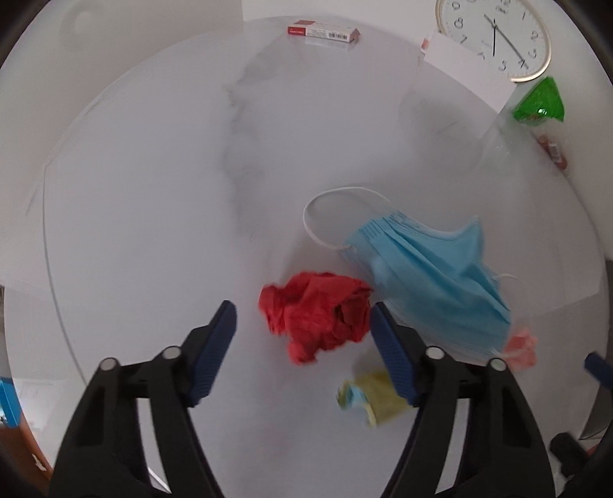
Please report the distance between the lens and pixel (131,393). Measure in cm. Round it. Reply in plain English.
Looking through the camera, pixel (131,393) is about 6 centimetres away.

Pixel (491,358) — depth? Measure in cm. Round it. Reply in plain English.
Measured from the camera, pixel (491,358) is 13 centimetres away.

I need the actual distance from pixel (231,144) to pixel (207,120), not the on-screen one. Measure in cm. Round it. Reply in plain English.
The actual distance between pixel (231,144) and pixel (207,120) is close to 6 centimetres.

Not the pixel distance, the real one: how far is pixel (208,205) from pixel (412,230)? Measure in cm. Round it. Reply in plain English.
Measured point to point, pixel (208,205) and pixel (412,230) are 15 centimetres apart.

